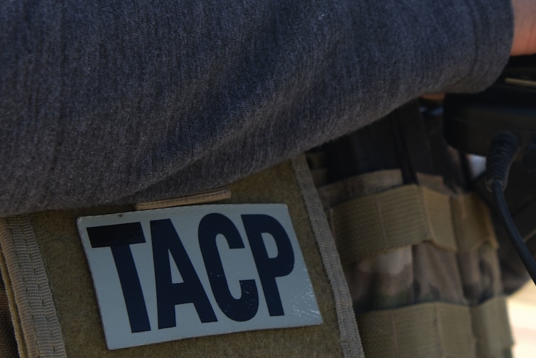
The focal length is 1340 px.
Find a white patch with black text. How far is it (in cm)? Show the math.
Location: (197, 272)
Opposite edges: (88, 269), (309, 275)
Size in the image = √((309 − 88)² + (275 − 269)²) = 221 px
Real size ≈ 10.9 cm
Distance from the camera = focal length × real size ÷ size in the image = 1340 × 10.9 ÷ 221 = 66.1 cm
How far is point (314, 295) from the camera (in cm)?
69.7
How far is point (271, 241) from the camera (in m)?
0.69
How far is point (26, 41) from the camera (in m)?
0.55
